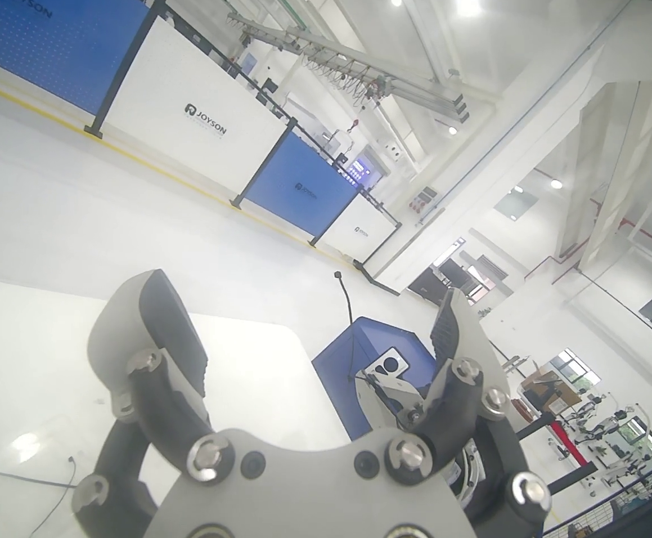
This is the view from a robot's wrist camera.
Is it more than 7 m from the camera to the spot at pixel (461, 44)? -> No
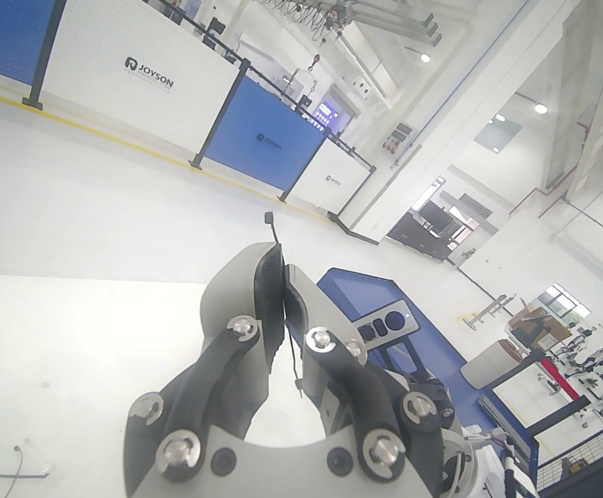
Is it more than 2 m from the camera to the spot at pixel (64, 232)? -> No
